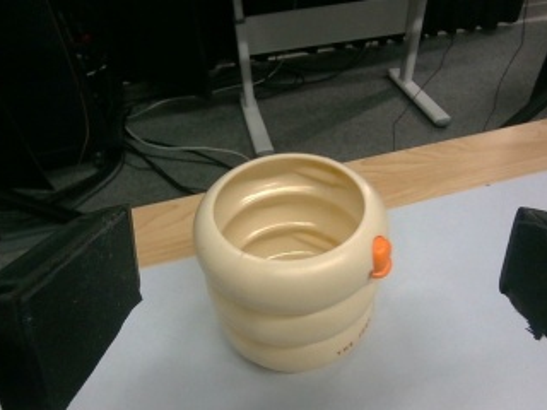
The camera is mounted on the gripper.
does the spot at column 544, row 349 sit further than 0.5 metres away from the lens
Return a boolean.
Answer: false
does the spot at column 424, row 361 sit further than 0.1 metres away from the lens
Return a boolean.
Answer: true
does the spot at column 417, row 212 sit further than 0.5 metres away from the lens
Return a boolean.
Answer: false
does the spot at column 147, row 31 sit further than 2.7 metres away from the lens
Return a boolean.
Answer: false
does the spot at column 301, row 108 sit further than 2 metres away from the lens
Return a boolean.
Answer: false
does the spot at column 217, row 55 sit further than 4 metres away from the lens
Return a boolean.
Answer: false
